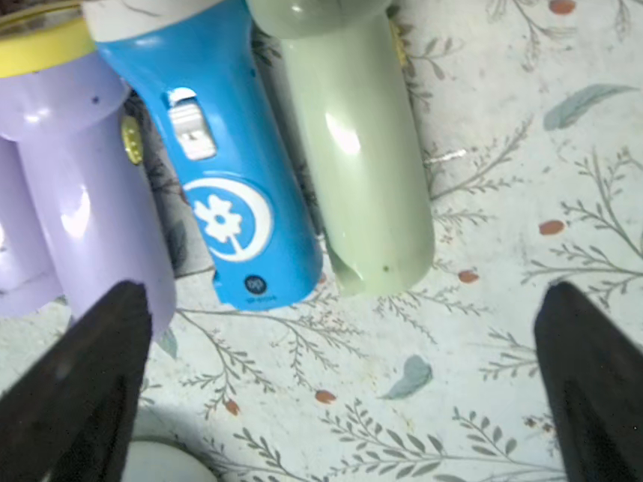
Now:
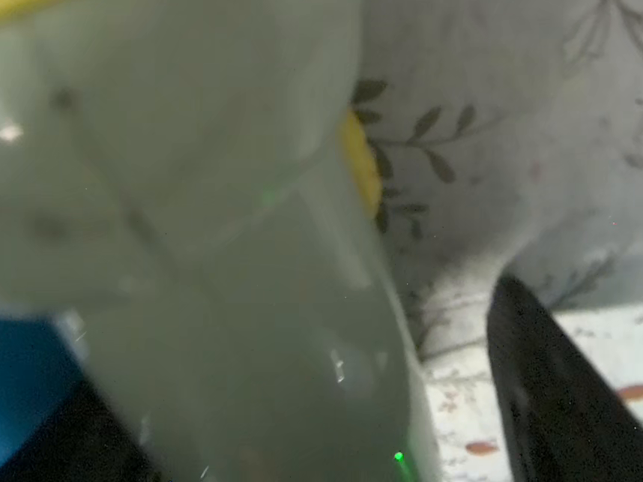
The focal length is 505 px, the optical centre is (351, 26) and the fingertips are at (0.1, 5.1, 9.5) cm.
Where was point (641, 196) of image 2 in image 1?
[533, 88]
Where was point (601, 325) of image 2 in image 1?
[526, 175]
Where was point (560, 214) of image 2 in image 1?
[496, 98]
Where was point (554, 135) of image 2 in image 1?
[488, 53]
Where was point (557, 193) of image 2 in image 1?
[493, 86]
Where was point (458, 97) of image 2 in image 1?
[444, 33]
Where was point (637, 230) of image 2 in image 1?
[535, 109]
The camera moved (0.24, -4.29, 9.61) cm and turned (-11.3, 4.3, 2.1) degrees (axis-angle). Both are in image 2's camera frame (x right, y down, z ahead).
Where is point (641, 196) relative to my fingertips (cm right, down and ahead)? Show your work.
Match in image 1: (533, 88)
Lens distortion: small
Without the rotation = (533, 88) rotated by (11.3, -4.3, -2.1) degrees = (491, -18)
Shift in y = -18 - 196 = -214 px
Pixels from centre = -18 - 26 = -44 px
Depth = (focal length * move down - pixels from centre * move ahead) / shift = (505 * (-4.29) - (-44) * 9.61) / (-214) = (-2166.45 - (-422.84)) / (-214) = -1743.61 / (-214) = 8.1 cm
Right of the camera ≈ 4.7 cm
Down from the camera ≈ 2.6 cm
From the fingertips = (right, down, depth) - fingertips = (4.7, 2.6, 8.1) - (0.1, 5.1, 9.5) = (4.6, -2.5, -1.4) cm
Would closing now pinch that exact spot? no
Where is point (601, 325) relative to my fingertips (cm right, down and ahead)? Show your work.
Match in image 1: (526, 175)
Lens distortion: small
Without the rotation = (526, 175) rotated by (11.3, -4.3, -2.1) degrees = (482, 64)
Shift in y = 64 - 325 = -261 px
Pixels from centre = 64 - 26 = 38 px
Depth = (focal length * move down - pixels from centre * move ahead) / shift = (505 * (-4.29) - 38 * 9.61) / (-261) = (-2166.45 - 365.18) / (-261) = -2531.63 / (-261) = 9.7 cm
Right of the camera ≈ 4.8 cm
Down from the camera ≈ 5.4 cm
From the fingertips = (right, down, depth) - fingertips = (4.8, 5.4, 9.7) - (0.1, 5.1, 9.5) = (4.7, 0.3, 0.2) cm
Would closing now pinch that exact spot? maybe
